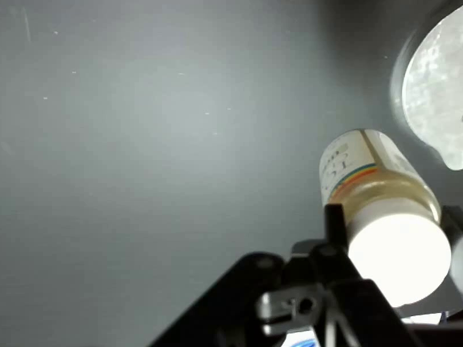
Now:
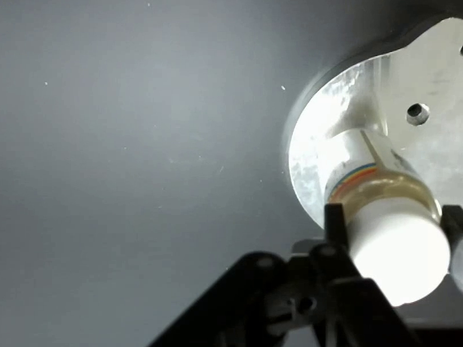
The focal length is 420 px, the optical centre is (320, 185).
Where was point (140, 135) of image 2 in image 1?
[293, 123]
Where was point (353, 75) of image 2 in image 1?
[438, 31]
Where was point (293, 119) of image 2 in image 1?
[396, 76]
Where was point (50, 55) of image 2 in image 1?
[227, 87]
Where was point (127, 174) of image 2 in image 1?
[289, 154]
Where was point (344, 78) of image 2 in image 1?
[432, 35]
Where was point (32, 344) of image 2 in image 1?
hidden
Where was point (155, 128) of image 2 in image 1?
[303, 115]
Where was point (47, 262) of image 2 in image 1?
[243, 237]
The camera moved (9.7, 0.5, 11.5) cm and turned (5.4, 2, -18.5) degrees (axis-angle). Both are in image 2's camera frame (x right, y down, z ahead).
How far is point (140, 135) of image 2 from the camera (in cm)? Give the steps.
Match in image 1: (293, 123)
Lens distortion: small
Corrected for the turn = (293, 123) rotated by (-5.4, -2, 18.5) degrees = (293, 155)
Shift in x = 293 - 140 = 153 px
Pixels from centre = 293 - 320 = -27 px
Depth = (focal length * move right - pixels from centre * move ahead) / shift = (420 * 9.7 - (-27) * 11.5) / 153 = (4074 - (-310.5)) / 153 = 4384.5 / 153 = 28.7 cm
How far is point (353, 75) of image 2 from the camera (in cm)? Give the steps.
Match in image 1: (438, 31)
Lens distortion: small
Corrected for the turn = (438, 31) rotated by (-5.4, -2, 18.5) degrees = (455, 116)
Shift in x = 455 - 353 = 102 px
Pixels from centre = 455 - 320 = 135 px
Depth = (focal length * move right - pixels from centre * move ahead) / shift = (420 * 9.7 - 135 * 11.5) / 102 = (4074 - 1552.5) / 102 = 2521.5 / 102 = 24.7 cm
